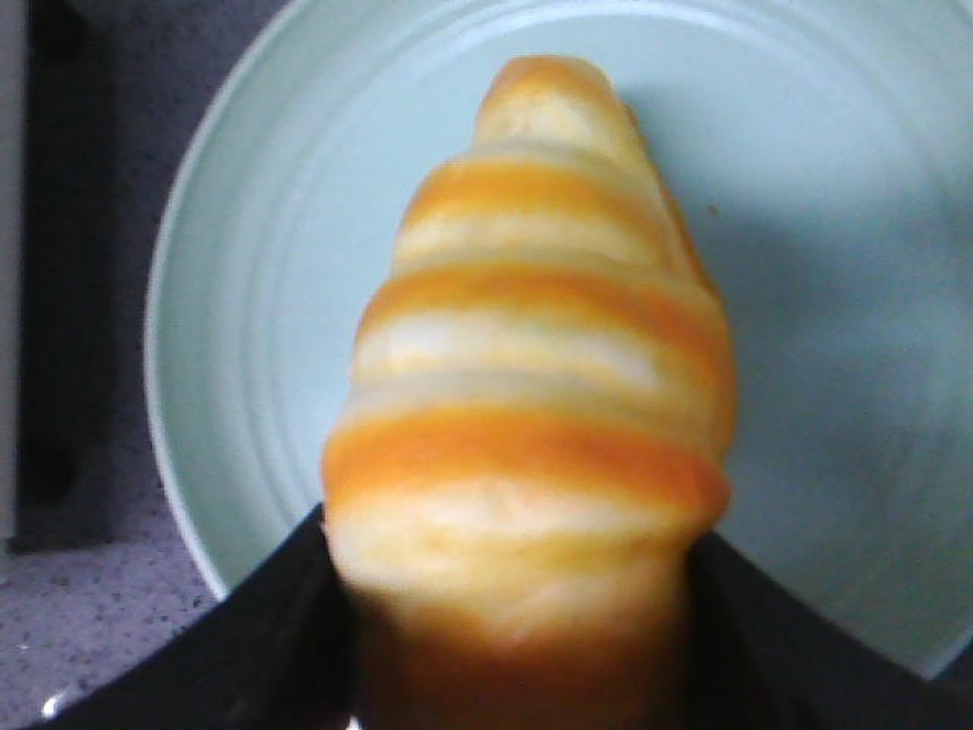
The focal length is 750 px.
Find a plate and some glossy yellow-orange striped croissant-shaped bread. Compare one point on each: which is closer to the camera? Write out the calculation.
Plate: pixel (809, 128), depth ~ 16.2 cm
Glossy yellow-orange striped croissant-shaped bread: pixel (525, 482), depth ~ 8.5 cm
Depths: 8.5 < 16.2
Closer to the camera: glossy yellow-orange striped croissant-shaped bread
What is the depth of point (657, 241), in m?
0.111
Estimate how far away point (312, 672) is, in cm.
8.8
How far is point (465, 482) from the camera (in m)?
0.086
